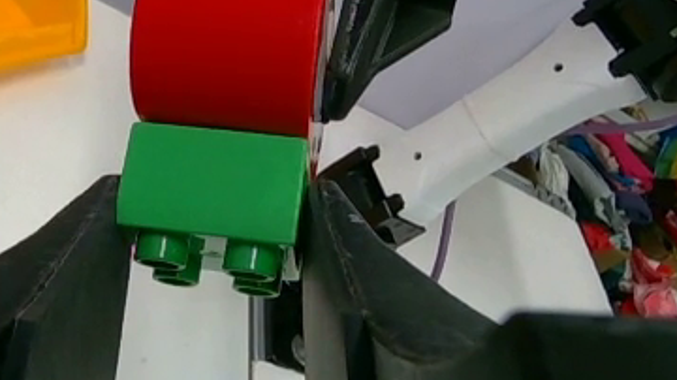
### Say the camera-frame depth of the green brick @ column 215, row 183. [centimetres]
12.6 cm

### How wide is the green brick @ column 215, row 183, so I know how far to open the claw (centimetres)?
1.8 cm

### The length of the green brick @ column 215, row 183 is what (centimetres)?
3.1 cm

